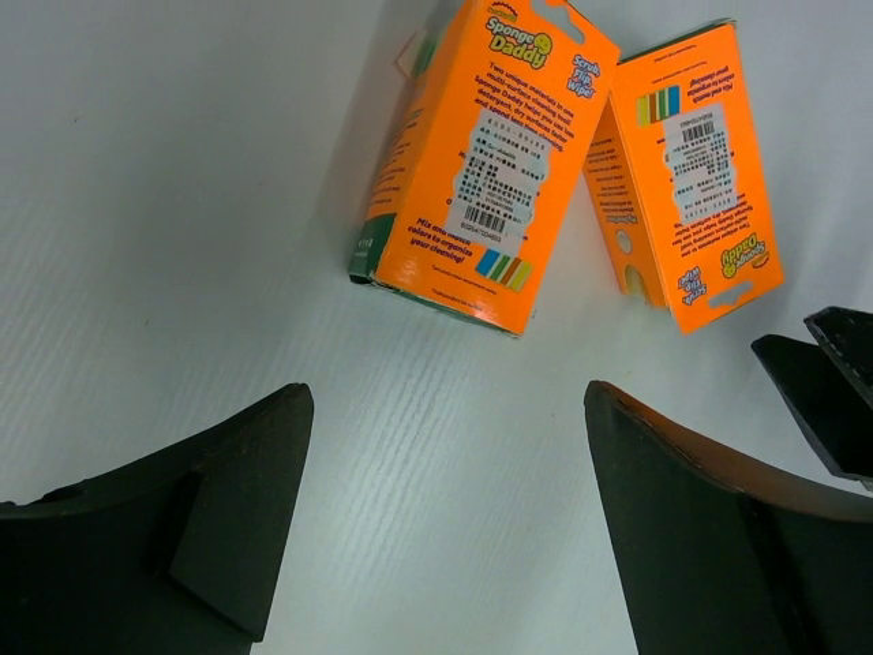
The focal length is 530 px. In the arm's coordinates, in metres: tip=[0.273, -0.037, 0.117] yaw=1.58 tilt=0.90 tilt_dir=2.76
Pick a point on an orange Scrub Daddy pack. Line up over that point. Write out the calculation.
Orange Scrub Daddy pack: at (674, 173)
Going straight down, the gripper lands at: (351, 359)
Offset right in the picture ≈ 0.140 m
Offset up in the picture ≈ 0.085 m
Picture right, in the arm's axes = (cos(yaw), sin(yaw)) = (cos(1.58), sin(1.58)) = (-0.009, 1.000)
Picture up, in the arm's axes = (-sin(yaw), cos(yaw)) = (-1.000, -0.009)
Move = offset right × picture right + offset up × picture up = 0.140 × (-0.009, 1.000) + 0.085 × (-1.000, -0.009) = (-0.086, 0.139) m
New position = tip + move = (0.273, -0.037) + (-0.086, 0.139) = (0.187, 0.102) m
Length of the move = √((-0.086)² + 0.139²) = 0.163 m
Already lined up (within 0.02 m)? 0.163 ≥ 0.02, so no
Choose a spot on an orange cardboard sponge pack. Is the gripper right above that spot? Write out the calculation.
Orange cardboard sponge pack: at (493, 139)
Going straight down, the gripper lands at: (351, 359)
Offset right in the picture ≈ 0.044 m
Offset up in the picture ≈ 0.089 m
Picture right, in the arm's axes = (cos(yaw), sin(yaw)) = (cos(1.58), sin(1.58)) = (-0.009, 1.000)
Picture up, in the arm's axes = (-sin(yaw), cos(yaw)) = (-1.000, -0.009)
Move = offset right × picture right + offset up × picture up = 0.044 × (-0.009, 1.000) + 0.089 × (-1.000, -0.009) = (-0.089, 0.043) m
New position = tip + move = (0.273, -0.037) + (-0.089, 0.043) = (0.184, 0.006) m
Length of the move = √((-0.089)² + 0.043²) = 0.099 m
Lined up (within 0.02 m)? 0.099 ≥ 0.02, so no
